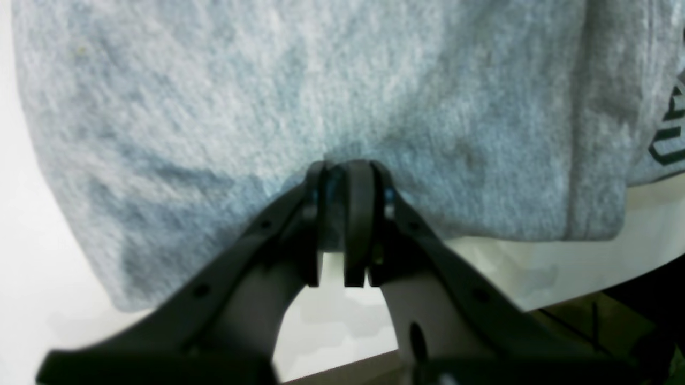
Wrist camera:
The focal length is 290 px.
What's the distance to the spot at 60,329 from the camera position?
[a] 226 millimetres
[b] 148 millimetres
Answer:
b
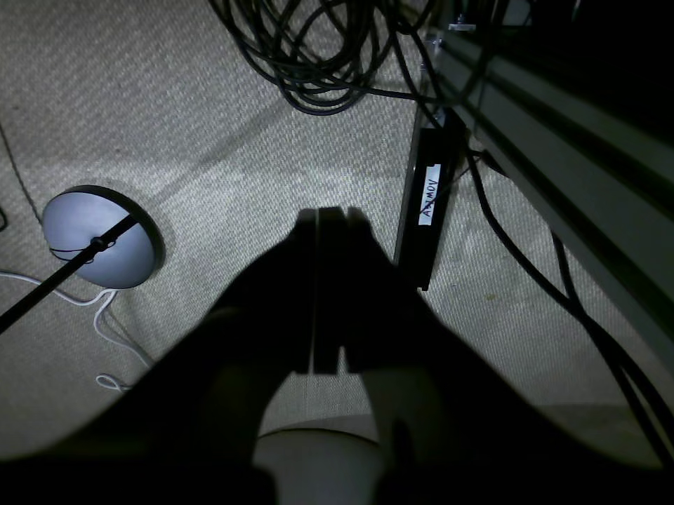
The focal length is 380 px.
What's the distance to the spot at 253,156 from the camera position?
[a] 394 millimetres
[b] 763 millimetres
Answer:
a
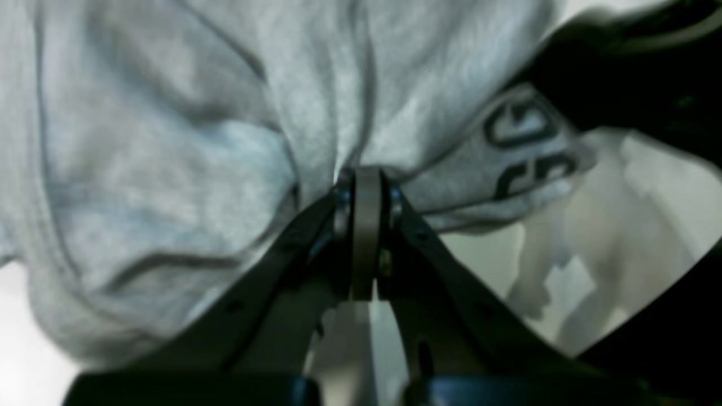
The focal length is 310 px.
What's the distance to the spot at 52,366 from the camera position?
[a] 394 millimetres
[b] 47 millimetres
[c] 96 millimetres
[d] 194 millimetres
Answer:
c
